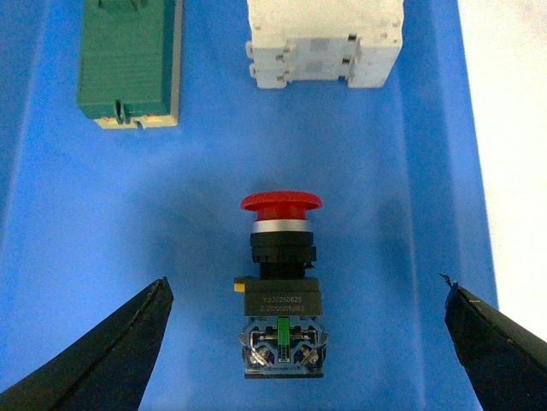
the button near (280, 294) z distance from camera:
14.1 cm
the surface at (491, 72) depth value:
19.6 cm
the surface at (380, 114) range from camera:
19.1 cm
the surface at (171, 58) z-depth:
18.3 cm
est. distance the button near (280, 294) to the surface at (171, 58):
13.7 cm
camera depth of the surface at (97, 72):
17.0 cm
